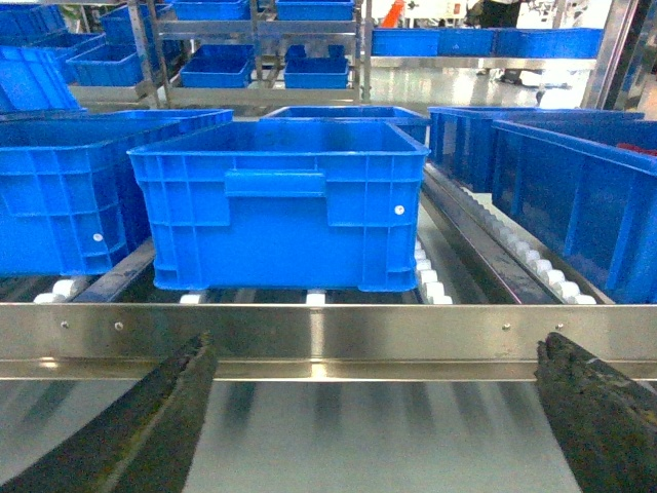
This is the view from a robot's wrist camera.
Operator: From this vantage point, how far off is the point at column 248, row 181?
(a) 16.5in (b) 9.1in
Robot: (a)
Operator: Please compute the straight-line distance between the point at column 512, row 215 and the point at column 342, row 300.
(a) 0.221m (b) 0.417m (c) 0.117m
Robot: (b)
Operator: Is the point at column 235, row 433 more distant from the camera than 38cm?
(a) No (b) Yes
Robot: (b)
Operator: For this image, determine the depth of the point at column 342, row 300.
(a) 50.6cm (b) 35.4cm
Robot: (a)
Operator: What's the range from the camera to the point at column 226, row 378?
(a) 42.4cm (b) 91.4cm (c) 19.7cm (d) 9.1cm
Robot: (a)
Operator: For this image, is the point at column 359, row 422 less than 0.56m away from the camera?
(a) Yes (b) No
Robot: (b)
